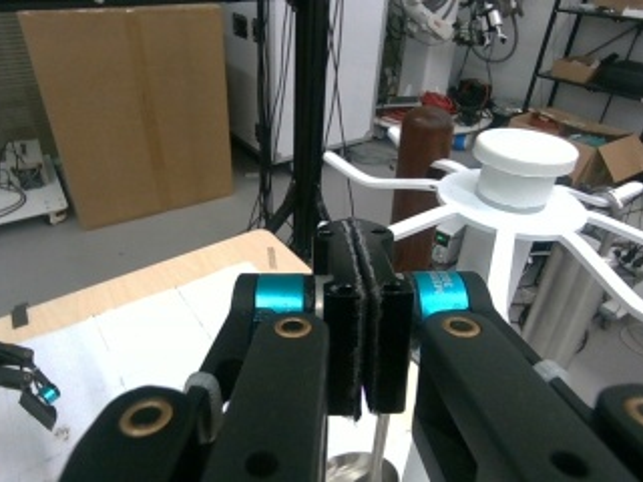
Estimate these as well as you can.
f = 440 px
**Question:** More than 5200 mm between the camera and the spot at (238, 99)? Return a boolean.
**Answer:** False

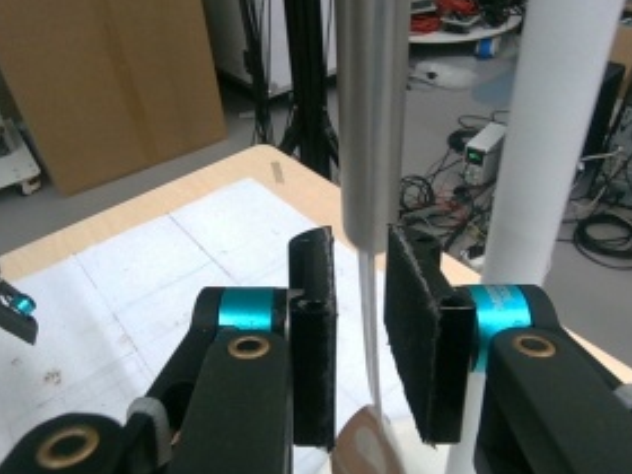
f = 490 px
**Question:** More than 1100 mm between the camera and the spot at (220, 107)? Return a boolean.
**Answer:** True

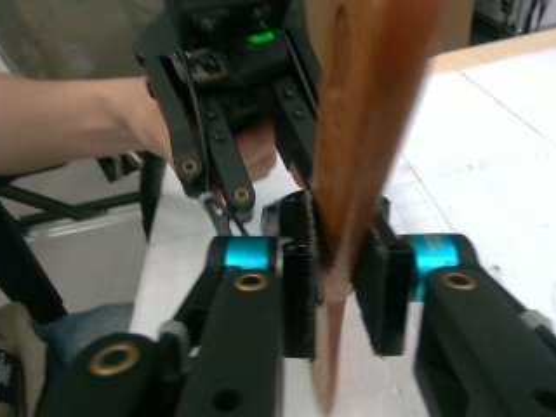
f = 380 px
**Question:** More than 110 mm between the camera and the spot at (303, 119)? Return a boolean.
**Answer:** True

